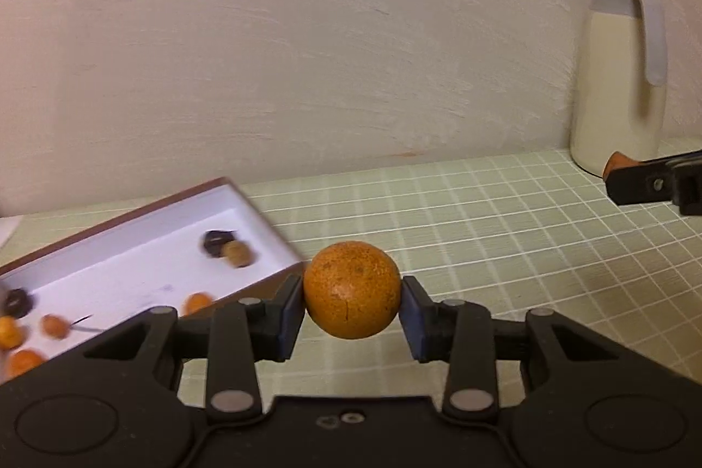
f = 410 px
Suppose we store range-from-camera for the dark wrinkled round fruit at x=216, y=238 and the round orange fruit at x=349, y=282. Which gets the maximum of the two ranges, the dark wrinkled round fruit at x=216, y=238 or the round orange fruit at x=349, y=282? The dark wrinkled round fruit.
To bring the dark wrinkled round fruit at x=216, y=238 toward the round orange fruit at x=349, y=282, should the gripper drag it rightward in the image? Yes.
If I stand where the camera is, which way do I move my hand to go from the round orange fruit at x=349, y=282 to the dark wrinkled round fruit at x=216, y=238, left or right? Left.
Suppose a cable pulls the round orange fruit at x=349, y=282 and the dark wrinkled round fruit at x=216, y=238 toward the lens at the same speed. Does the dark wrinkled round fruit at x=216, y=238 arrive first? No.
